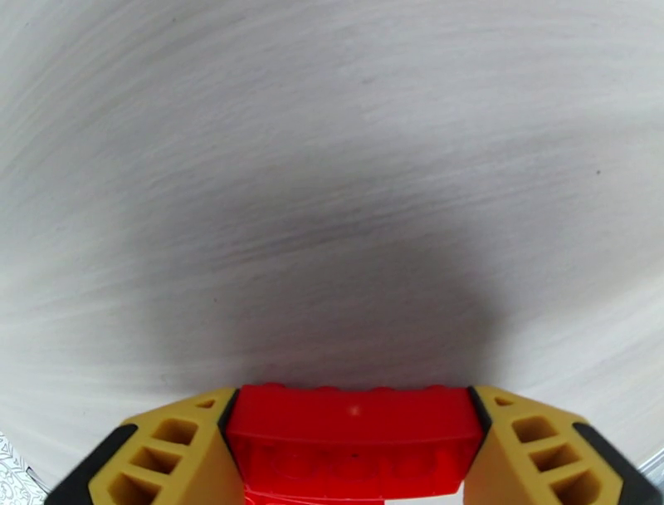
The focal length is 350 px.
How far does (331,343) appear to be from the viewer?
87 mm

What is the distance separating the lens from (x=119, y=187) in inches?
2.92

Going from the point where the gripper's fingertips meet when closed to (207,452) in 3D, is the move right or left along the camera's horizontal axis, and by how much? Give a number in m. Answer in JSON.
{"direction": "left", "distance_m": 0.030}

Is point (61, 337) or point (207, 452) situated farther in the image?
point (61, 337)

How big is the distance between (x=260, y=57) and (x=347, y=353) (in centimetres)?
7.4

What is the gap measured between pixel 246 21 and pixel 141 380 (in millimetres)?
109

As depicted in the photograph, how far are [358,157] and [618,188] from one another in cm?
7.5

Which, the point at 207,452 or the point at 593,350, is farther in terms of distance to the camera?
the point at 593,350

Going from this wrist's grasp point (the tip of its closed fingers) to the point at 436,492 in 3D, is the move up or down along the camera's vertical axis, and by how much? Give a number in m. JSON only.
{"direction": "down", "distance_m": 0.018}

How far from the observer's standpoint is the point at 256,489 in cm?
7.2

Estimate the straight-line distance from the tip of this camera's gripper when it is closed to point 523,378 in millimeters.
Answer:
54

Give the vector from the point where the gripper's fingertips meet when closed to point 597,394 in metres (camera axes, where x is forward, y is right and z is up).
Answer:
(0.006, 0.096, -0.009)

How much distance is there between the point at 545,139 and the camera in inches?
2.75

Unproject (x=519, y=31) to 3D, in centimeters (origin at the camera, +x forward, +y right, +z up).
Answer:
(6.1, 4.2, 5.1)

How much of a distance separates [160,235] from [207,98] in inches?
1.39

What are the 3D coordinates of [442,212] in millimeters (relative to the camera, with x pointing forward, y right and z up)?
(76, 22, 8)

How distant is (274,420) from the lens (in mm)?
72

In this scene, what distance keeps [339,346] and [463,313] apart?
0.033 m

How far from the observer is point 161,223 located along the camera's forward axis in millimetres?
77

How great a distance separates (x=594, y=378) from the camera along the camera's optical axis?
0.306ft

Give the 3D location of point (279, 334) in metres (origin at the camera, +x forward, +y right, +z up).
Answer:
(0.086, -0.016, -0.022)

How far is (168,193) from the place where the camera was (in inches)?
2.94

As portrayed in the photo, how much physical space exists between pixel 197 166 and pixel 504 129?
0.231 ft

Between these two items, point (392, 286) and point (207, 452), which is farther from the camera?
point (392, 286)

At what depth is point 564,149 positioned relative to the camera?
0.070 m
